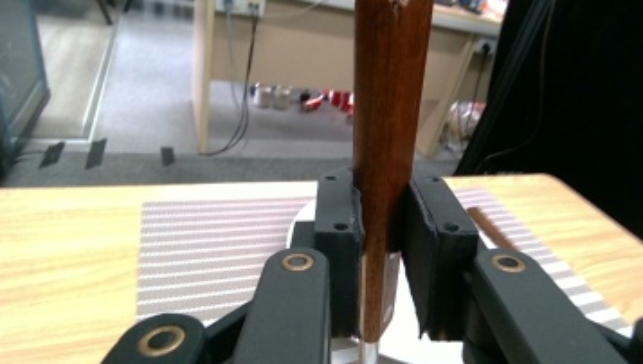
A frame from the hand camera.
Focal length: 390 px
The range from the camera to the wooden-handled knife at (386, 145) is nine centimetres.
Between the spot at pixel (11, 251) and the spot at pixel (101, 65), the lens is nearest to the spot at pixel (11, 251).
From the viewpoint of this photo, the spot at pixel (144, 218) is thirty-eight centimetres away.
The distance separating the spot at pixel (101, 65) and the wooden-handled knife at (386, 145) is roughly two hundred sixty-four centimetres.
